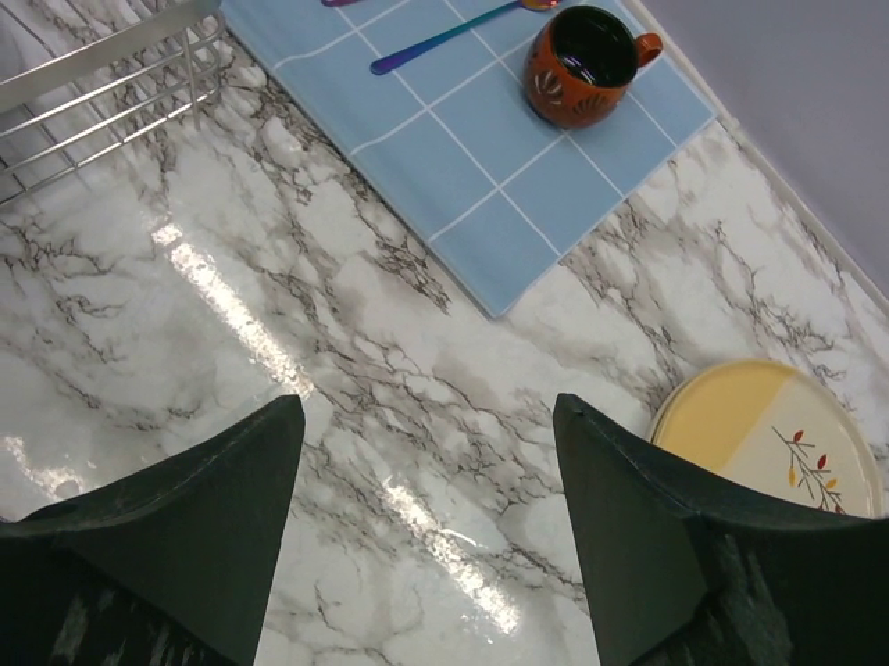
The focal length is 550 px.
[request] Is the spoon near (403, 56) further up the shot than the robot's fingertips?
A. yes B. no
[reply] A. yes
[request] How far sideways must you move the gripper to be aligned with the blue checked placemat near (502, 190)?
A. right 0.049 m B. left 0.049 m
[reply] A. right 0.049 m
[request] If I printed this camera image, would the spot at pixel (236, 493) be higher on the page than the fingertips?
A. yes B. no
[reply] B. no
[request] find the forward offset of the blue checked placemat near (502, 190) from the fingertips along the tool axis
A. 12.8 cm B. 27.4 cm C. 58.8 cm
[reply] B. 27.4 cm
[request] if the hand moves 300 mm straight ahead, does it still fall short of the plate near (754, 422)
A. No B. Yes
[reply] A. No
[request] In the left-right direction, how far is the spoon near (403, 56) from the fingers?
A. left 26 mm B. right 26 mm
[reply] A. left 26 mm
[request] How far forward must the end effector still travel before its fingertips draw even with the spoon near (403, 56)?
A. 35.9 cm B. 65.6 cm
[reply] A. 35.9 cm
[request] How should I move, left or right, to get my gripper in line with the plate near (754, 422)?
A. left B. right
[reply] B. right
